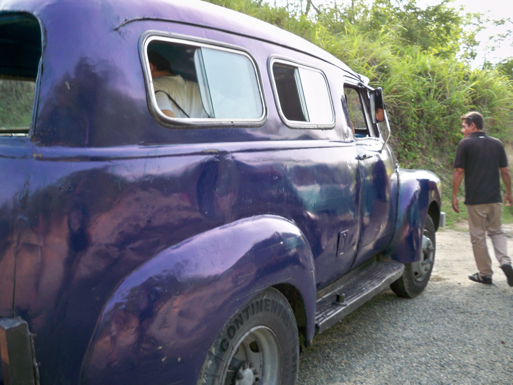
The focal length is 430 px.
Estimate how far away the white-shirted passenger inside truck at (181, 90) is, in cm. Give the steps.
Edges: (148, 50), (207, 117)
Physical size ≈ 42.4 cm
Apparent size = √((207 − 148)² + (117 − 50)²) = 89 px
Depth = focal length × physical size ÷ apparent size = 430 × 42.4 ÷ 89 = 204.9 cm
